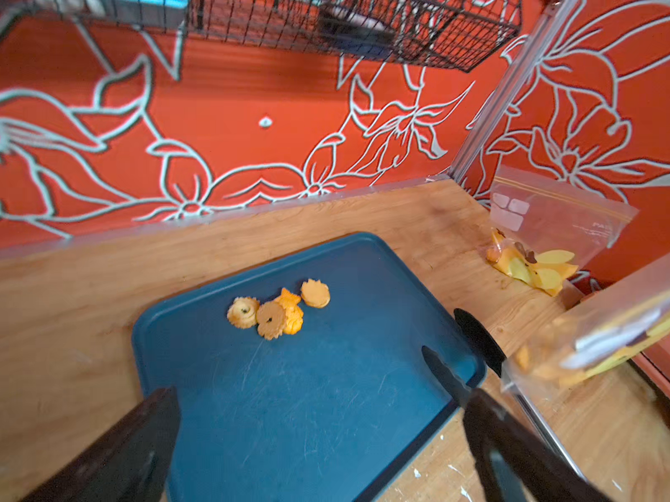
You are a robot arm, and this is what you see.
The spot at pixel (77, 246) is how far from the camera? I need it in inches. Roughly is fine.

Roughly 14 inches from the viewpoint.

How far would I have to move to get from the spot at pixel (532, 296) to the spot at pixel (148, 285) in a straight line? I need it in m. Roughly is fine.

Straight line: 0.62 meters.

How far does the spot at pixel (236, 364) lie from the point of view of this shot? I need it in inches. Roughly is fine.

12 inches.

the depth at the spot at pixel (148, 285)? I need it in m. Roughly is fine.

Approximately 0.34 meters.

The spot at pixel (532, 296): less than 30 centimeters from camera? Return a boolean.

false

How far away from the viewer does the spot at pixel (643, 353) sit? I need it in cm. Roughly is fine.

Somewhere near 45 centimeters.

